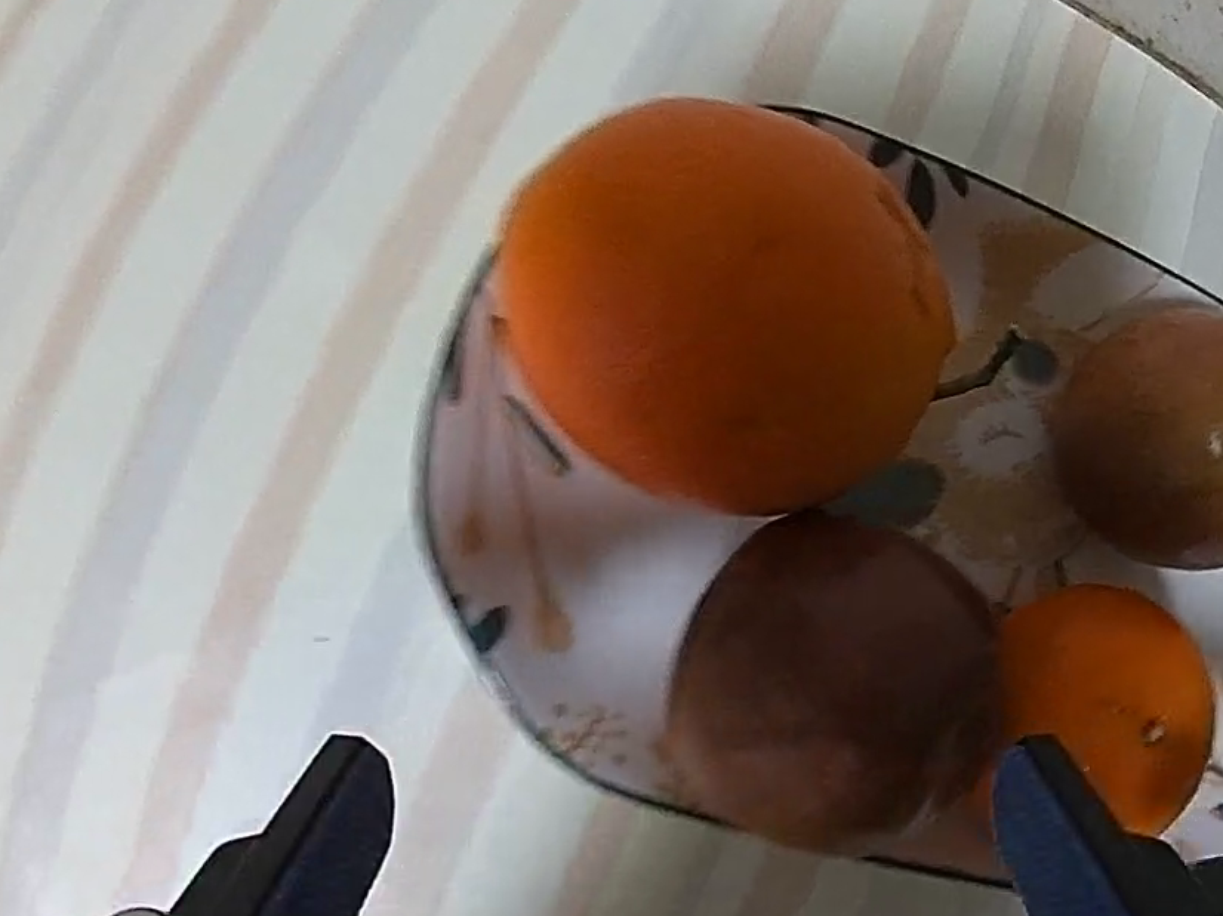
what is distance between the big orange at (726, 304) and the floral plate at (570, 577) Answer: From the big orange at (726, 304) to the floral plate at (570, 577) it is 79 millimeters.
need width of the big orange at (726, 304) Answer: Edge to edge, the big orange at (726, 304) spans 75 millimeters.
